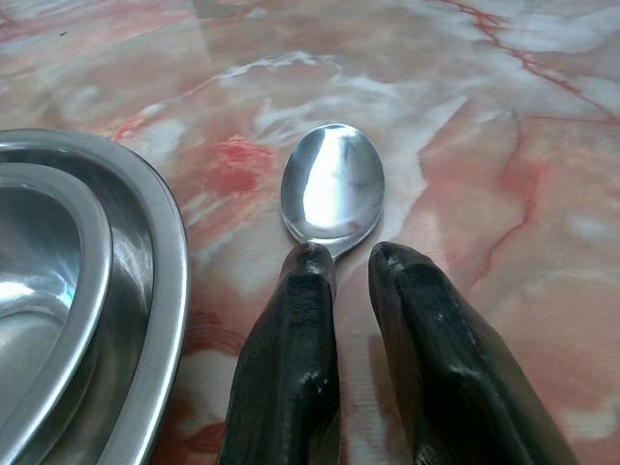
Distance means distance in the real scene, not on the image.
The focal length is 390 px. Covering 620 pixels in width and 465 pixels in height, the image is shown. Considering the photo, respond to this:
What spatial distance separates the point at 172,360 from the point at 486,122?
0.558ft

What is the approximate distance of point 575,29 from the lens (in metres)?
0.233

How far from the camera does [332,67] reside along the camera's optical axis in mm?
236

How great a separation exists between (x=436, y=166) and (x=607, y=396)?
0.322ft

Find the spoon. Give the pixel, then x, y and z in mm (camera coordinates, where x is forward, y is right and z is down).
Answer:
[332, 186], at (151, 10, -16)

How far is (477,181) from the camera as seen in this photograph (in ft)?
0.512

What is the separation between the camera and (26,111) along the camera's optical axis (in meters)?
0.247

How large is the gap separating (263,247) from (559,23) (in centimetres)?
24.0

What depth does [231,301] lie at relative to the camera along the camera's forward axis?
0.132 meters

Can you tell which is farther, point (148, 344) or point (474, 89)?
point (474, 89)

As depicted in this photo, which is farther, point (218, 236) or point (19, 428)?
point (218, 236)

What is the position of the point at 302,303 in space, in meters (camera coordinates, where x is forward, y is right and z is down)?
(0.071, -0.001, 0.014)

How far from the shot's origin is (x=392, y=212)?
0.150m

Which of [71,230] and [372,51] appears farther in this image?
[372,51]

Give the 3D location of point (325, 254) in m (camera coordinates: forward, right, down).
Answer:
(0.099, 0.005, 0.007)

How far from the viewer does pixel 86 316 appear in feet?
0.280

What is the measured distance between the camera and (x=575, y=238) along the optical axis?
5.20 inches

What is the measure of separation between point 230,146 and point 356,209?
8.1 cm
